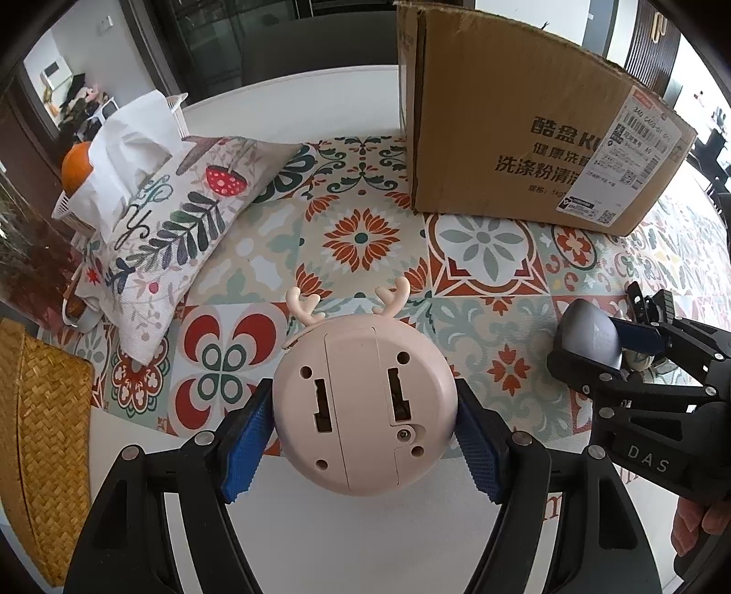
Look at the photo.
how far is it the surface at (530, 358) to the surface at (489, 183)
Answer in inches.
Approximately 4.8 inches.
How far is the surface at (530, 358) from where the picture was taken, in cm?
Approximately 15.7 centimeters.
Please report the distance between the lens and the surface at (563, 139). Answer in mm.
Approximately 117 millimeters.
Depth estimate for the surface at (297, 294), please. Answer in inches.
Approximately 4.4 inches.
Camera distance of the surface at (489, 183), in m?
Approximately 0.166 meters.
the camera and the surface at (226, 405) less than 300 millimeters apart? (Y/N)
Y.
